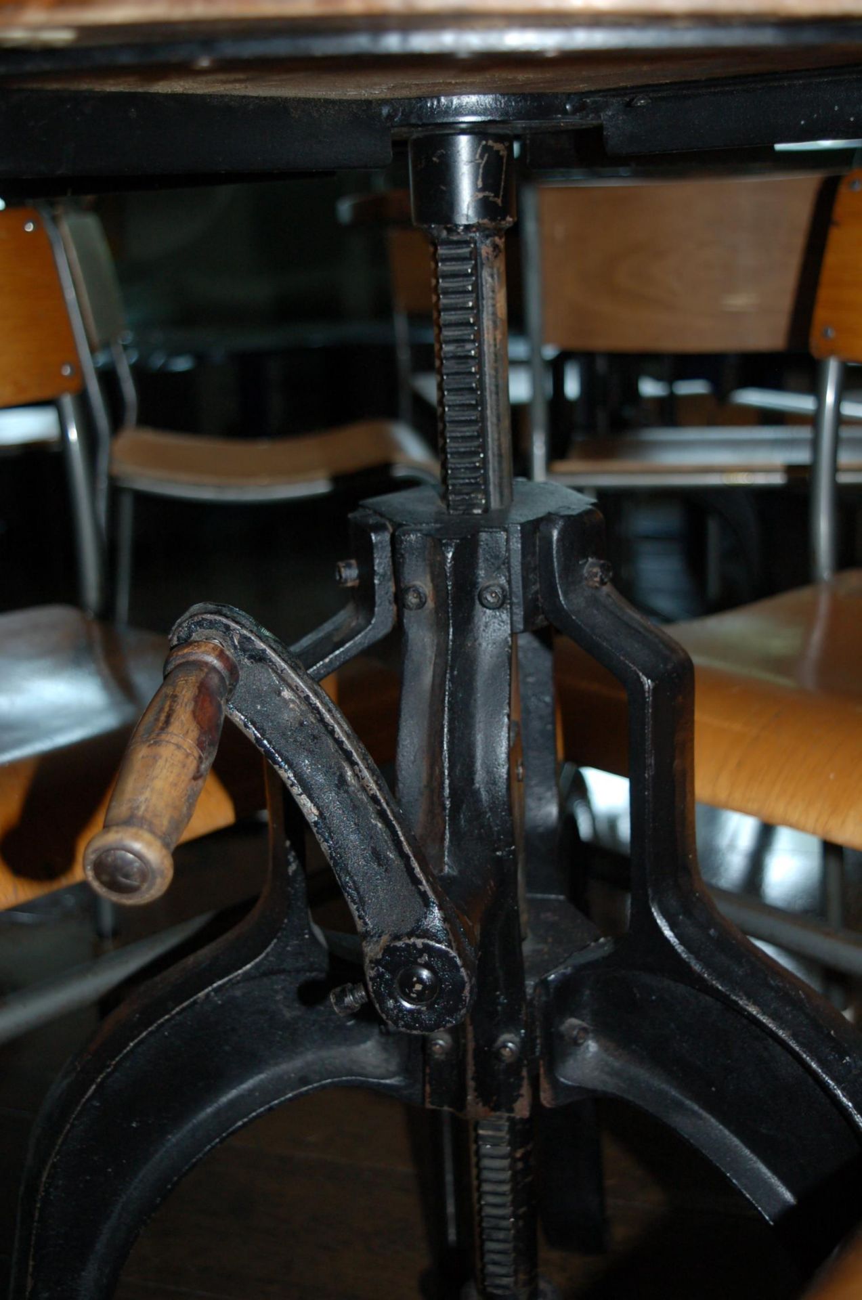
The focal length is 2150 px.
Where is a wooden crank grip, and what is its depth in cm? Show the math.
Pixel: (162, 776)
Edge pixels: (114, 901), (213, 644)
Apparent span = √((213 - 114)² + (901 - 644)²) = 275 px
True span ≈ 9.9 cm
Depth = focal length × true span / apparent span = 2150 × 9.9 / 275 = 77.4 cm
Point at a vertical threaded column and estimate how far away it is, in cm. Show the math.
Pixel: (470, 311)
Edge pixels: (459, 134), (480, 514)
Apparent span = √((480 - 459)² + (514 - 134)²) = 381 px
True span ≈ 17.4 cm
Depth = focal length × true span / apparent span = 2150 × 17.4 / 381 = 98.2 cm
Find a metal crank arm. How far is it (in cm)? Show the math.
Pixel: (319, 788)
Edge pixels: (162, 686), (471, 994)
Apparent span = √((471 - 162)² + (994 - 686)²) = 436 px
True span ≈ 17.8 cm
Depth = focal length × true span / apparent span = 2150 × 17.8 / 436 = 87.8 cm
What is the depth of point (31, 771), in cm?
112.8
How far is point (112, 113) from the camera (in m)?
0.895
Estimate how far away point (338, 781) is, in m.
0.886
